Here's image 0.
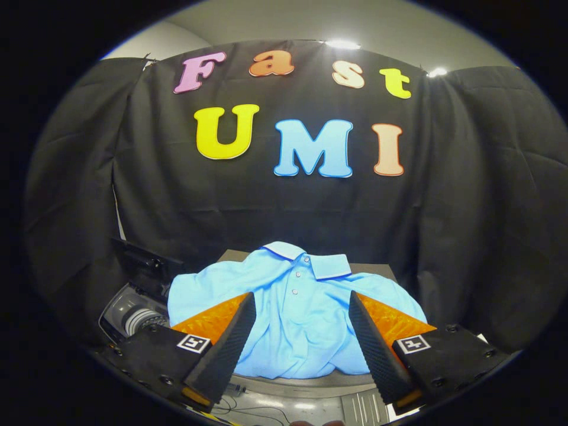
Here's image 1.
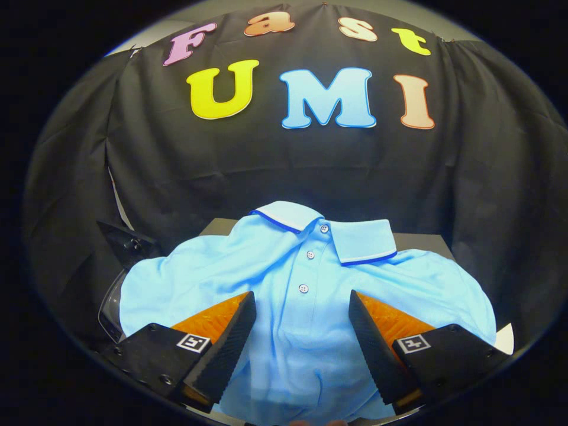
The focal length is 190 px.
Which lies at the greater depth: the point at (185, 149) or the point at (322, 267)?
The point at (185, 149).
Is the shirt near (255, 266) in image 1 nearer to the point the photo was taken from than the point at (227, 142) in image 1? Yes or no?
Yes.
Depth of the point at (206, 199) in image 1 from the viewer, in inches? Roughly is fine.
32 in.
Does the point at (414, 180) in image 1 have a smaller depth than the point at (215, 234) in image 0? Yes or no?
Yes.
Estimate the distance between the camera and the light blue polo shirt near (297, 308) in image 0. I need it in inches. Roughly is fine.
9 in.
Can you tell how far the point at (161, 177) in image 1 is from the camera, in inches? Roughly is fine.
29 in.
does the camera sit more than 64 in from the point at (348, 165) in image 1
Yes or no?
No.
